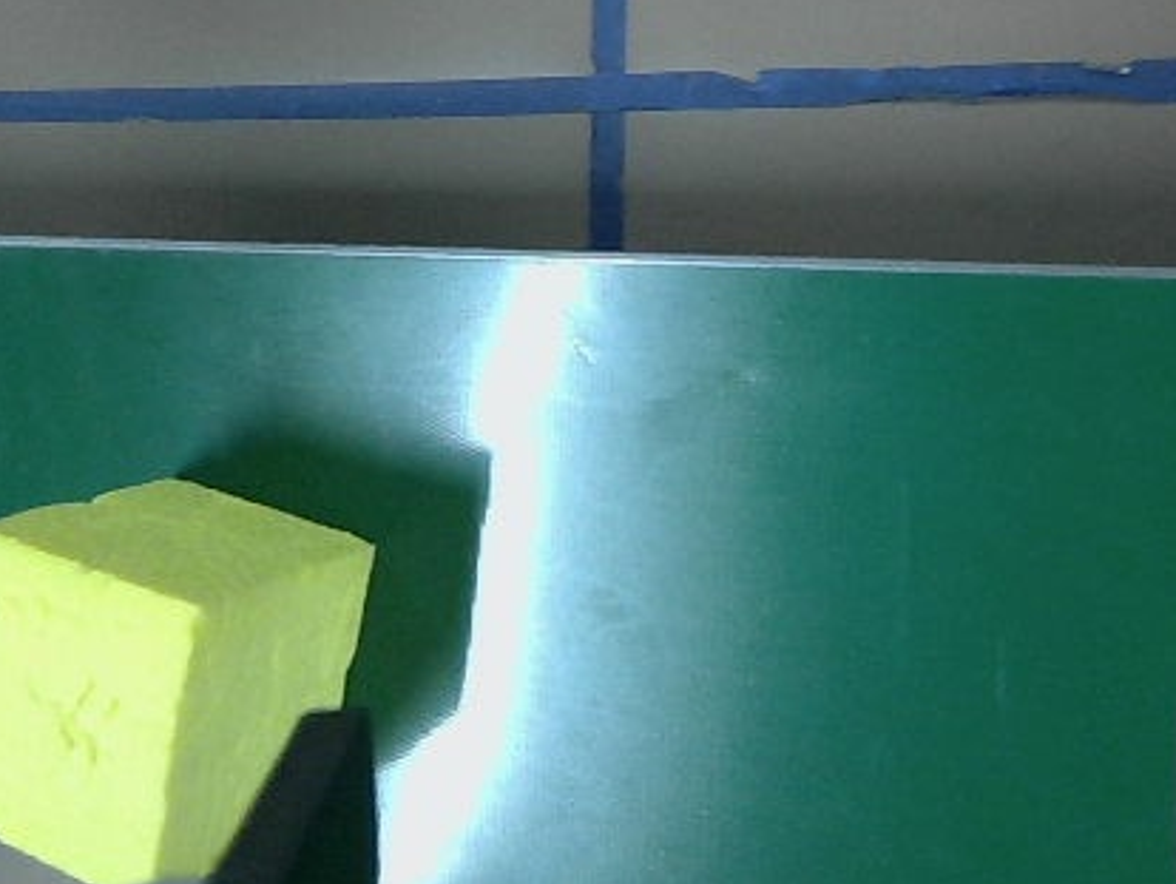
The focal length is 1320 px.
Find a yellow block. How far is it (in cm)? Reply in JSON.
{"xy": [146, 675], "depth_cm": 24.5}
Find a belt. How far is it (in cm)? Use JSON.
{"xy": [953, 513], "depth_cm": 25.4}
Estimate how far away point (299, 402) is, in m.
0.305
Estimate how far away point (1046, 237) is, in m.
0.313
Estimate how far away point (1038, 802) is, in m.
0.250
